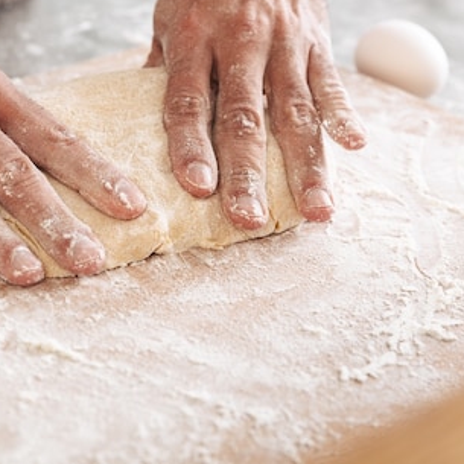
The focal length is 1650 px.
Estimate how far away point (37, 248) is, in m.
0.77
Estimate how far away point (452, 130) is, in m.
0.90
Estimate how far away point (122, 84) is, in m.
0.87
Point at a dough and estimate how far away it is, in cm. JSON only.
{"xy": [139, 155], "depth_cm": 81.9}
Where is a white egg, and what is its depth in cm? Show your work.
Pixel: (403, 57)
Edges: (359, 38), (448, 76)
Apparent size = √((448 - 359)² + (76 - 38)²) = 97 px
True size ≈ 5.6 cm
Depth = focal length × true size / apparent size = 1650 × 5.6 / 97 = 95.3 cm
